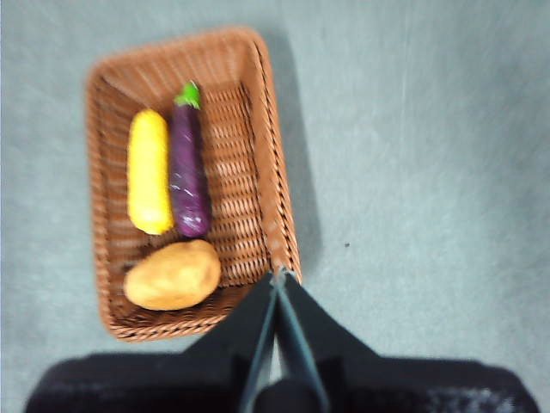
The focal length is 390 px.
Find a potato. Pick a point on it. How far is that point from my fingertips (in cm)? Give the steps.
Where the fingertips would meet: at (281, 280), depth ≈ 13.4 cm
Potato: at (173, 275), depth ≈ 34.2 cm
Forward = object depth - fingertip depth = 34.2 - 13.4 = 20.8 cm
Right of the fingertips ≈ -9.6 cm
Down from the fingertips ≈ 3.6 cm
Distance = √(forward² + right² + down²) = √(20.8² + (-9.6)² + 3.6²) = 23.2 cm
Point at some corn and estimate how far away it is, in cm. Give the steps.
Position in the image: (148, 182)
Opposite edges: (144, 109), (150, 234)
Apparent size = √((150 - 144)² + (234 - 109)²) = 125 px
Real size ≈ 13.2 cm
Depth = focal length × real size / apparent size = 390 × 13.2 / 125 = 41.2 cm
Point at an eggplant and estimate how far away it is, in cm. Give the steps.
Position in the image: (187, 172)
Opposite edges: (178, 96), (194, 237)
Apparent size = √((194 - 178)² + (237 - 96)²) = 142 px
Real size ≈ 15.1 cm
Depth = focal length × real size / apparent size = 390 × 15.1 / 142 = 41.5 cm
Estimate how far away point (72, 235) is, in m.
0.437
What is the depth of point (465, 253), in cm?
39.1
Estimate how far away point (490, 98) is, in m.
0.408
